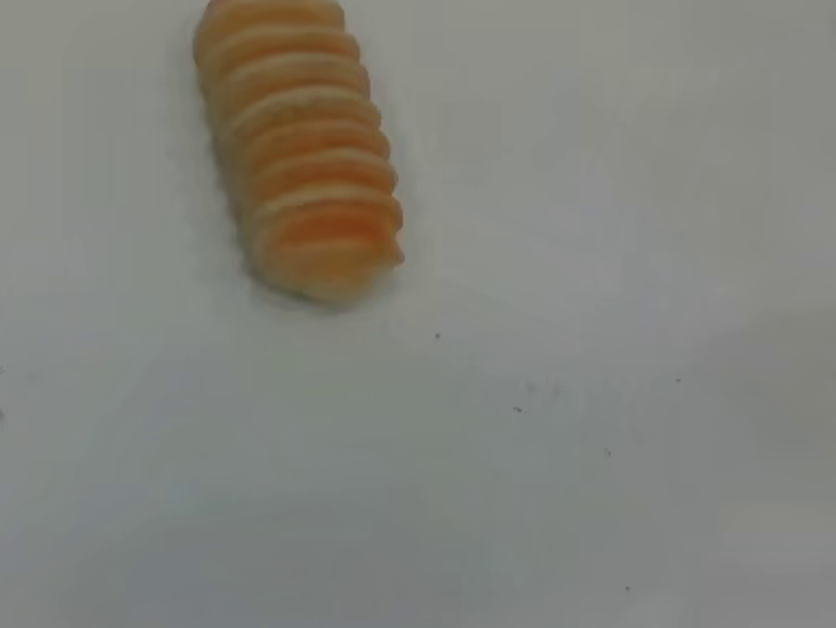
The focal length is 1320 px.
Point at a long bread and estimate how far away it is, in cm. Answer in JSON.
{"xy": [299, 141], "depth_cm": 45.6}
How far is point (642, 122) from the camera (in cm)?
53.1
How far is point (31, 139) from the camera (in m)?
0.53
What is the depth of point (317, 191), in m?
0.45
